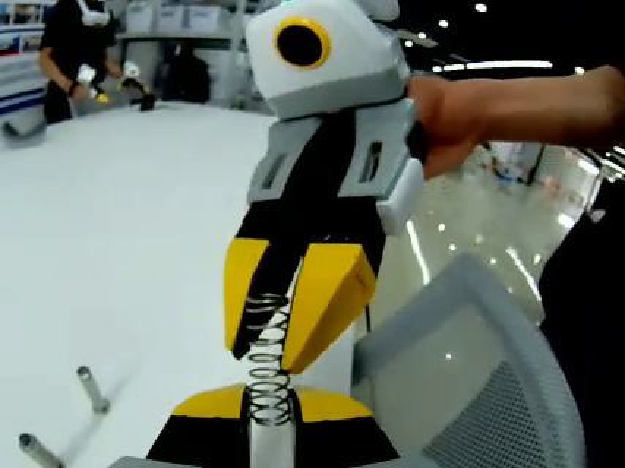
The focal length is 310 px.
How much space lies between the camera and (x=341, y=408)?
0.087 meters

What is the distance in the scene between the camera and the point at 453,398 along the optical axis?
0.726 ft

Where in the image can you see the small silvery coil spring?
(265, 353)

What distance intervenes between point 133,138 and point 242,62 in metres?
2.042

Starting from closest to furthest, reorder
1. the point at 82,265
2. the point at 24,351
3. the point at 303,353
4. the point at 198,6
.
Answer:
the point at 303,353 < the point at 24,351 < the point at 82,265 < the point at 198,6

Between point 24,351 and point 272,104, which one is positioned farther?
point 24,351

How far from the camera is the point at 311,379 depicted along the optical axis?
0.282m

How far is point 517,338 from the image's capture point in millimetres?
193

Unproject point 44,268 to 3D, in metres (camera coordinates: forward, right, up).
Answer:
(0.291, -0.345, -0.044)

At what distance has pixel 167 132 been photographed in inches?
37.76

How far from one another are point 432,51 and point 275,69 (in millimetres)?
7319

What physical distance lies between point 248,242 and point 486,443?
0.226 meters

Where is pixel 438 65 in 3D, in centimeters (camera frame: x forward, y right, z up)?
(583.6, 296.7, 373.8)

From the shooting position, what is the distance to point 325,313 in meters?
0.101

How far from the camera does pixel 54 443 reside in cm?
13.7

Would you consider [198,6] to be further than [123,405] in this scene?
Yes

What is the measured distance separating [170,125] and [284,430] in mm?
1147

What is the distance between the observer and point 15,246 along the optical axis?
299mm
